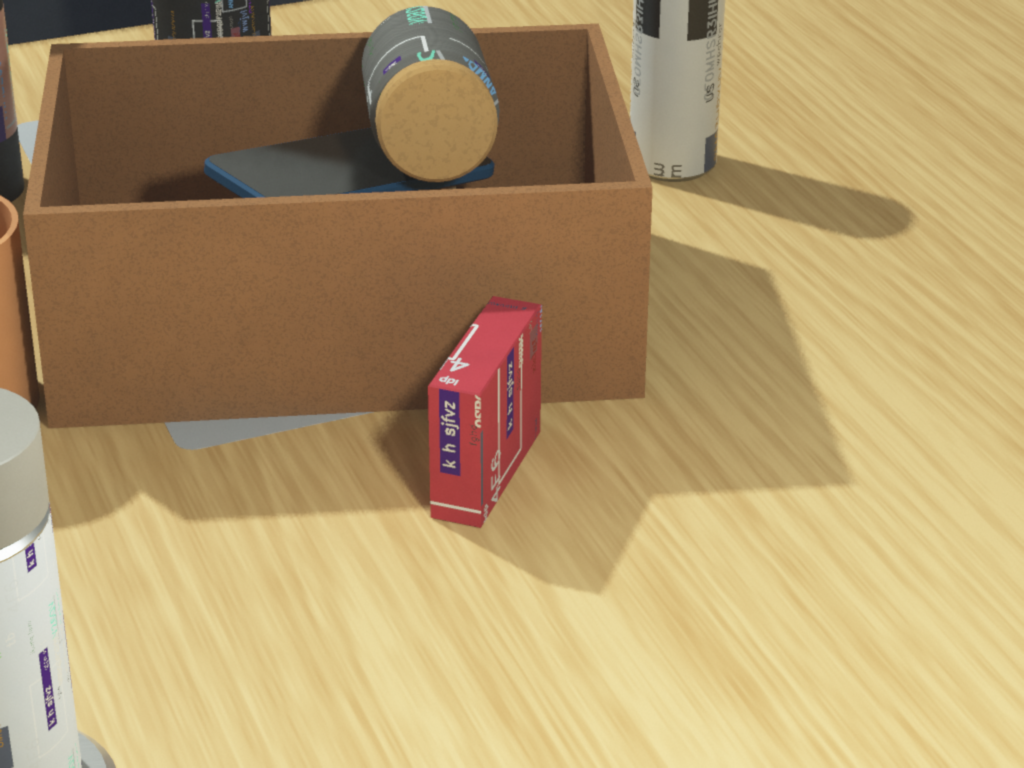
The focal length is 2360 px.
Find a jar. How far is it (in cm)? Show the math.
Location: (429, 94)
Endpoints: (369, 113), (489, 74)
Size in pixels = √((489 - 369)² + (113 - 74)²) = 126 px
True size ≈ 6.3 cm
Distance from the camera = focal length · true size / size in pixels = 2360 · 6.3 / 126 = 118.0 cm
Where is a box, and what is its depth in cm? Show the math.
Location: (485, 411)
Endpoints: (483, 523), (485, 306)
Size in pixels = √((485 - 483)² + (523 - 306)²) = 217 px
True size ≈ 10.5 cm
Distance from the camera = focal length · true size / size in pixels = 2360 · 10.5 / 217 = 114.2 cm
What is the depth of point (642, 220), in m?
1.15
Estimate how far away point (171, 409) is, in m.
1.18
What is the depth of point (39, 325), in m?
1.15
